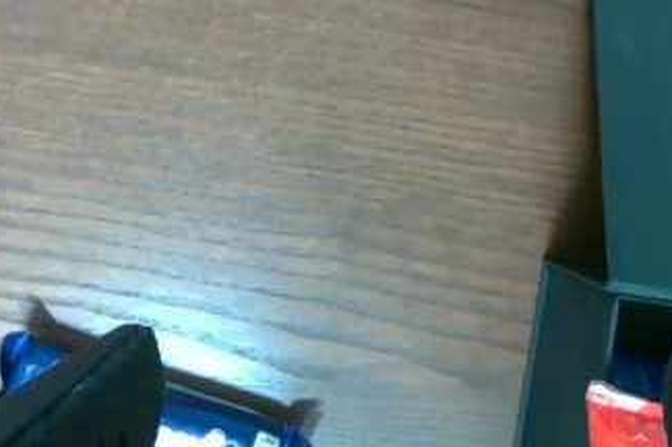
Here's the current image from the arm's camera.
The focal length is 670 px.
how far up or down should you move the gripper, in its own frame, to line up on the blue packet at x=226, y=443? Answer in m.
0.191 meters down

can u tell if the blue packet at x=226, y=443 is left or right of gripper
left

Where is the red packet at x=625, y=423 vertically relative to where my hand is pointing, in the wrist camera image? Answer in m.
0.140 meters down

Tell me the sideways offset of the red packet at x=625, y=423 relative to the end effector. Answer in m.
0.083 meters to the right

